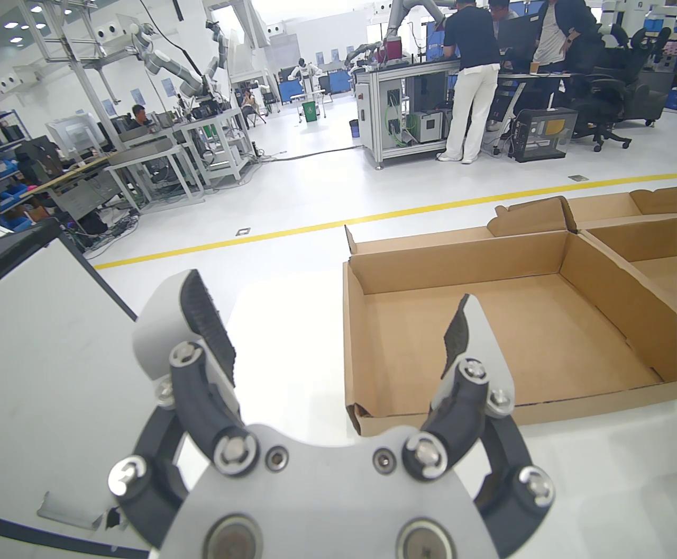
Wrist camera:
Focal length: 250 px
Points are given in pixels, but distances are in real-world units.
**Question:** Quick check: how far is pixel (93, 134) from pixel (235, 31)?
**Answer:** approx. 2.94 m

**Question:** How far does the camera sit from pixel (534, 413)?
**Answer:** approx. 0.21 m

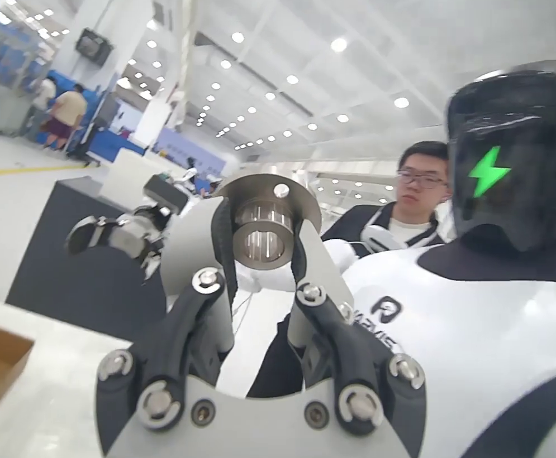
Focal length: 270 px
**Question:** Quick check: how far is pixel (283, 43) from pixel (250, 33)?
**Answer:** approx. 0.83 m

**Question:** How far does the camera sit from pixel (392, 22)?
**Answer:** approx. 4.48 m

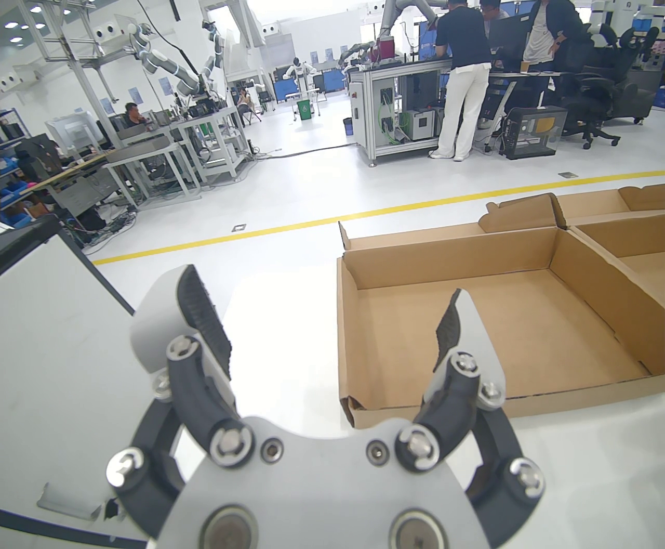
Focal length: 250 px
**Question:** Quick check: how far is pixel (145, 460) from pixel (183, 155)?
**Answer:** approx. 3.89 m

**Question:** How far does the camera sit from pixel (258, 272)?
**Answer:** approx. 1.75 m

